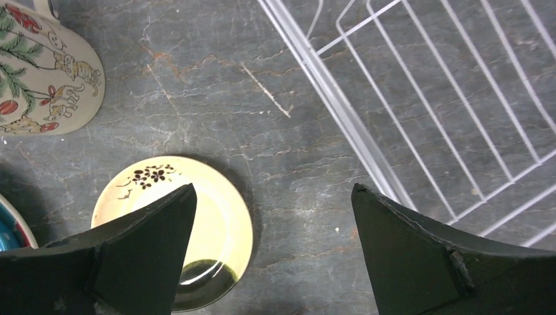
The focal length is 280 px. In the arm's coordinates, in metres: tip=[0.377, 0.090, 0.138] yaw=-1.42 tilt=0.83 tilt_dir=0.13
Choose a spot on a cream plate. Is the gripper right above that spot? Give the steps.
Cream plate: pixel (221, 242)
Where the gripper would land: (272, 168)
Offset right in the image ≈ -0.050 m
Offset up in the image ≈ -0.072 m
Image right, in the arm's axes = (cos(yaw), sin(yaw)) = (cos(-1.42), sin(-1.42)) = (0.150, -0.989)
Image up, in the arm's axes = (-sin(yaw), cos(yaw)) = (0.989, 0.150)
Move = offset right * image right + offset up * image up = -0.050 * (0.150, -0.989) + (-0.072) * (0.989, 0.150) = (-0.079, 0.039) m
New position = tip + move = (0.377, 0.090) + (-0.079, 0.039) = (0.298, 0.129) m
Distance to move = sqrt((-0.079)^2 + 0.039^2) = 0.088 m
Lined up (within 0.02 m)? 0.088 >= 0.02, so no
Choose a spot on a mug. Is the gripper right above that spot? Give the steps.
Mug: pixel (51, 67)
Where the gripper would land: (272, 168)
Offset right in the image ≈ -0.157 m
Offset up in the image ≈ 0.079 m
Image right, in the arm's axes = (cos(yaw), sin(yaw)) = (cos(-1.42), sin(-1.42)) = (0.150, -0.989)
Image up, in the arm's axes = (-sin(yaw), cos(yaw)) = (0.989, 0.150)
Move = offset right * image right + offset up * image up = -0.157 * (0.150, -0.989) + 0.079 * (0.989, 0.150) = (0.055, 0.167) m
New position = tip + move = (0.377, 0.090) + (0.055, 0.167) = (0.432, 0.257) m
Distance to move = sqrt(0.055^2 + 0.167^2) = 0.176 m
Lined up (within 0.02 m)? 0.176 >= 0.02, so no
